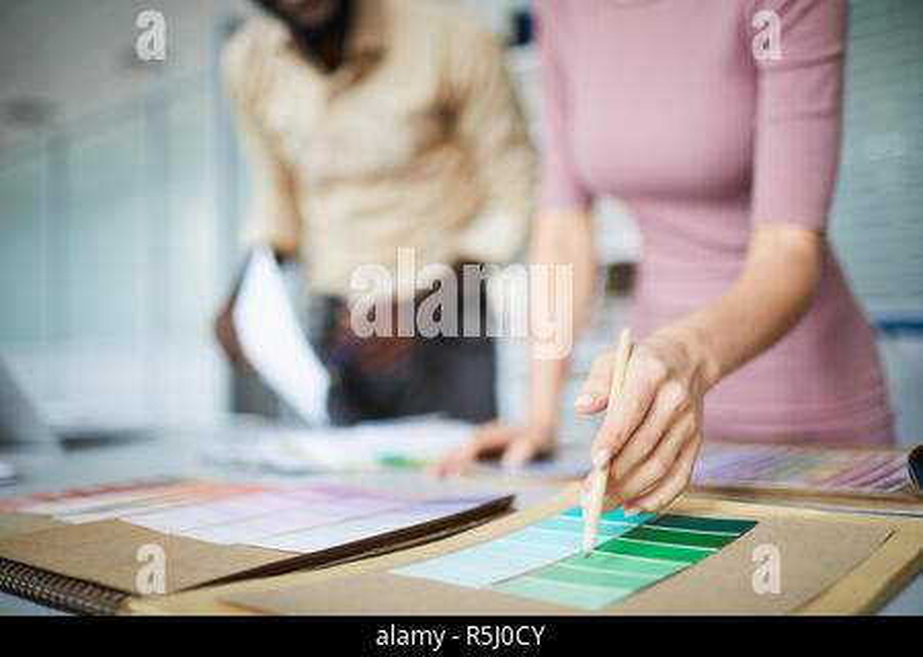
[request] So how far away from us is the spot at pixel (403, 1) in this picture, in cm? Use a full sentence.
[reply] From the lens, the spot at pixel (403, 1) is about 174.8 centimeters away.
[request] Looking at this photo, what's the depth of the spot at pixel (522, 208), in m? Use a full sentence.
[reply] The spot at pixel (522, 208) is at a depth of 1.677 meters.
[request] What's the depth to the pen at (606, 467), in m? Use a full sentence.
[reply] In this image, the depth of the pen at (606, 467) is roughly 0.723 meters.
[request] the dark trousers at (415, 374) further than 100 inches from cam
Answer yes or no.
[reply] no
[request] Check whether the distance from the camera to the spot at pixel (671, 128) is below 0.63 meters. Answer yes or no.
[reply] no
